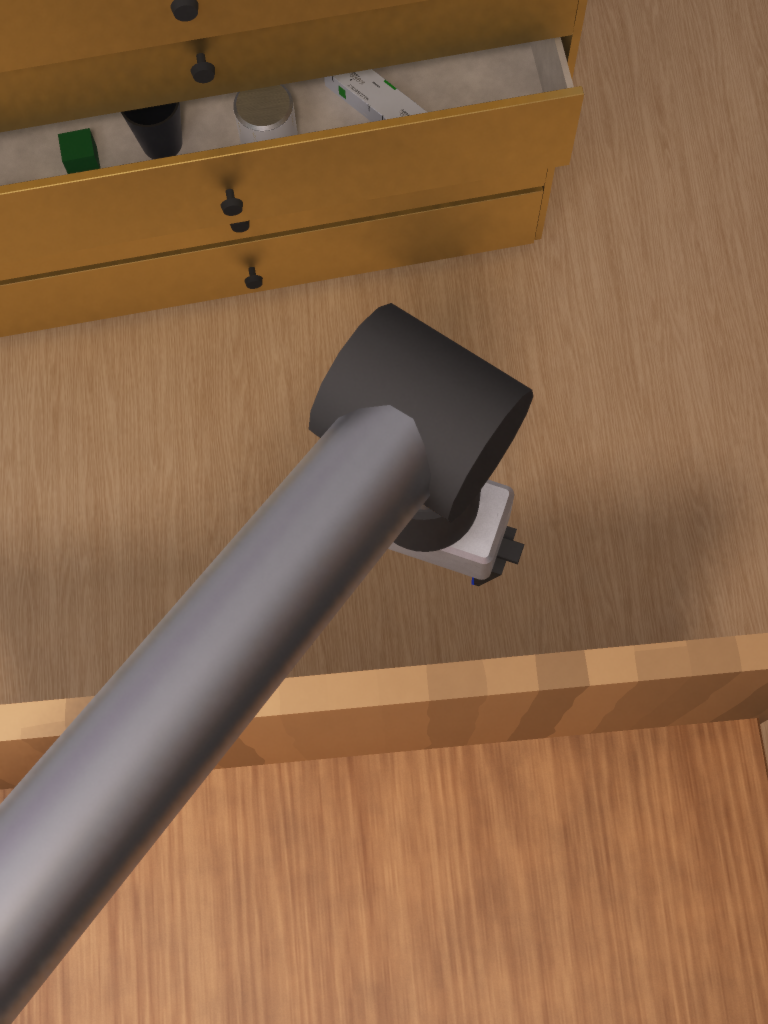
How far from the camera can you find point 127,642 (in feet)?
6.23

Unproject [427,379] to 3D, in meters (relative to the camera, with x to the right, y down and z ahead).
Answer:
(0.018, -0.054, 0.540)

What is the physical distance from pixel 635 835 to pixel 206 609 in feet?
1.69

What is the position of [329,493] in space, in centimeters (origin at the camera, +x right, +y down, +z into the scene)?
(-2.1, -0.7, 51.6)

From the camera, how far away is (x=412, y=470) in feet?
1.75

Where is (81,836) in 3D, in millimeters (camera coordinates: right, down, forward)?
(-101, 109, 442)

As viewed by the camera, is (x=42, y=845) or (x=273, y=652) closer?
(x=42, y=845)

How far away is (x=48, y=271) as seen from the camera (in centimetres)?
187.4

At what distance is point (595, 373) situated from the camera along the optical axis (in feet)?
6.60

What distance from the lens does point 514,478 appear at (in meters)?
1.96

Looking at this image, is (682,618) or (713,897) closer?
(713,897)

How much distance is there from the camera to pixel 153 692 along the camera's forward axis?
46.8 centimetres

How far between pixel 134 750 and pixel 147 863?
48.1 centimetres

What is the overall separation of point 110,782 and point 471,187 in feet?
5.05

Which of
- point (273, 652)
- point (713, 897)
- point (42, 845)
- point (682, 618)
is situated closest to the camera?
point (42, 845)

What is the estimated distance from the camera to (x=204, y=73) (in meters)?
1.48

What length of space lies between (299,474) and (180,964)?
1.608 ft

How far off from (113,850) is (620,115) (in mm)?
1918

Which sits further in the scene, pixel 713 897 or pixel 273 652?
pixel 713 897

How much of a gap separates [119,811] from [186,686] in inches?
1.93

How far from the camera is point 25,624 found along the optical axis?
191.1 centimetres

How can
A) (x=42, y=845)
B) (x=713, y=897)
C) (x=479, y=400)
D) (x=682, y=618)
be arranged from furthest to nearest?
1. (x=682, y=618)
2. (x=713, y=897)
3. (x=479, y=400)
4. (x=42, y=845)

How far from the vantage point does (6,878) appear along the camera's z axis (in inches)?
16.98
